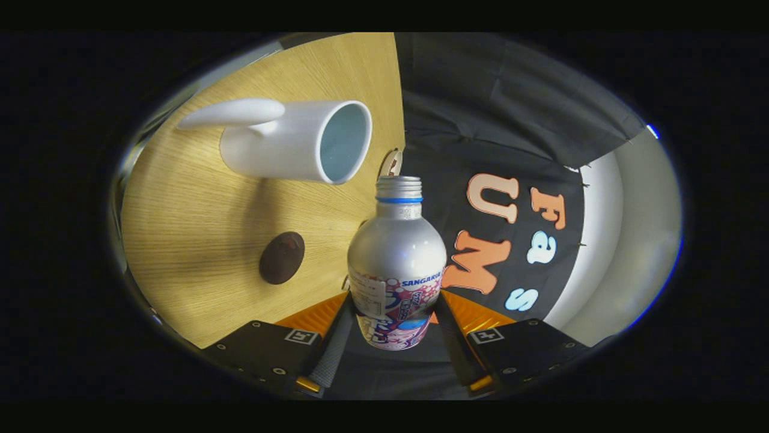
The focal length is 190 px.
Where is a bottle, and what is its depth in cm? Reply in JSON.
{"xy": [396, 253], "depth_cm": 10.4}
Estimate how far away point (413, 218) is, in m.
0.115
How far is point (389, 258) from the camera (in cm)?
10.4
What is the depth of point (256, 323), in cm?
6.7
